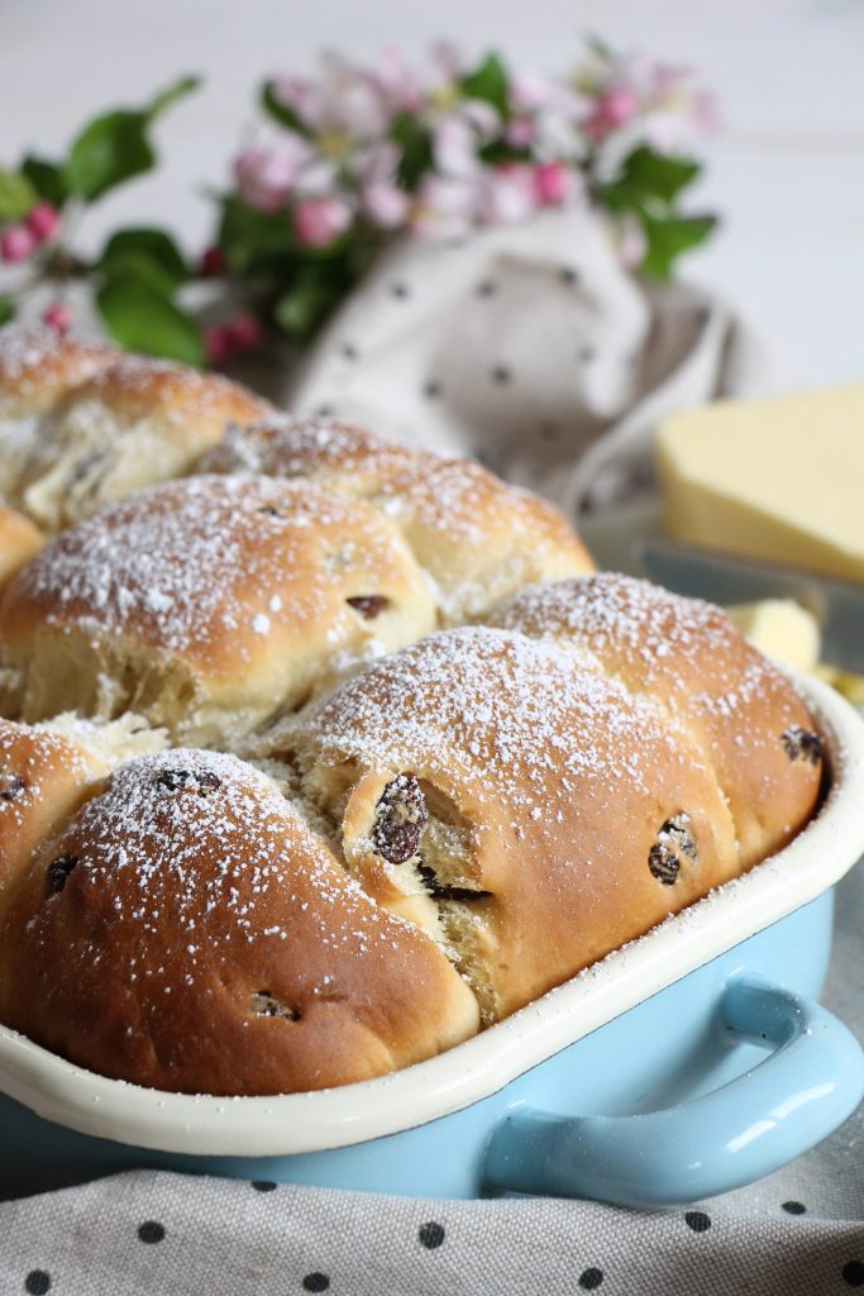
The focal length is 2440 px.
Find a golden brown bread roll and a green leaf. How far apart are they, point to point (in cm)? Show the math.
Golden brown bread roll: pixel (511, 803), depth ≈ 39.0 cm
Green leaf: pixel (117, 146), depth ≈ 68.9 cm
Difference across the image ≈ 19.5 cm
Depth difference = 68.9 - 39.0 = 29.9 cm
Distance = √(difference across the image² + depth difference²) = √(19.5² + 29.9²) = 35.7 cm
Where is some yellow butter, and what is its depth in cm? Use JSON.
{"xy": [779, 630], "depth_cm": 51.8}
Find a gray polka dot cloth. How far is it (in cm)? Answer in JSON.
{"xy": [526, 356], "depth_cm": 71.5}
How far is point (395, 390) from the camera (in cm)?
71.4
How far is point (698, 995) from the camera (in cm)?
40.1
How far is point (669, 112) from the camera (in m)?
0.73
